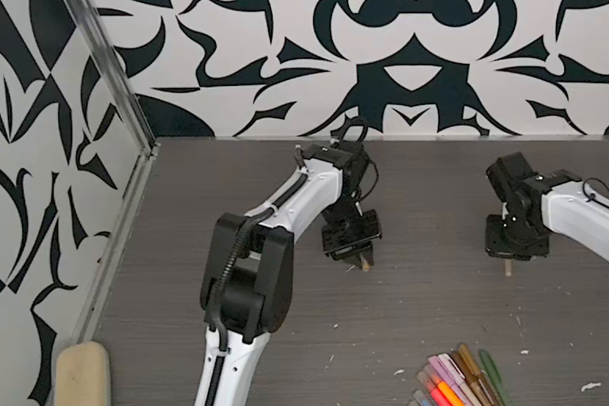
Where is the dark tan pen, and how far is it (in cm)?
(468, 357), 90.5 cm
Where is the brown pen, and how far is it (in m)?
(454, 354), 0.908 m
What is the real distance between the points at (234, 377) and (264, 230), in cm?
17.6
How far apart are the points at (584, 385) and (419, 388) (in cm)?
26.2
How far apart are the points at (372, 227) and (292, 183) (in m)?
0.24
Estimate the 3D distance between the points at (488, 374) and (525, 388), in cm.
6.2
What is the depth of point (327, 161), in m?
0.80
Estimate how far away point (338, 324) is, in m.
0.95
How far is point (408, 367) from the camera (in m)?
0.90
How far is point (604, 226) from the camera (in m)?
0.64
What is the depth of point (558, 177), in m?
0.76
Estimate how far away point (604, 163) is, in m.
1.25
